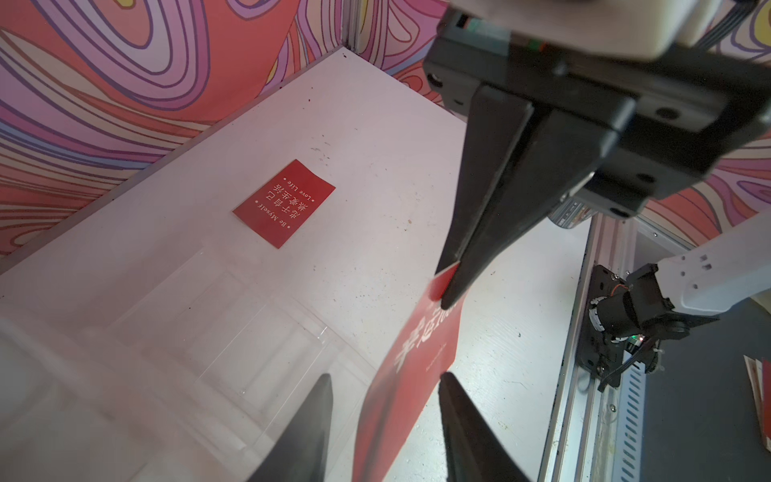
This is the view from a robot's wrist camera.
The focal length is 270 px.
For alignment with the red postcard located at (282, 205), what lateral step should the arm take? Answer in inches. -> Looks like 7 inches left.
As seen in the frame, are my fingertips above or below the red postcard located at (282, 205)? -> The fingertips appear below the red postcard located at (282, 205) in the frame.
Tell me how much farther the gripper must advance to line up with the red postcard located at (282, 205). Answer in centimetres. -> Around 37 centimetres forward.
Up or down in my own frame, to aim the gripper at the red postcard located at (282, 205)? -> You'd move down.
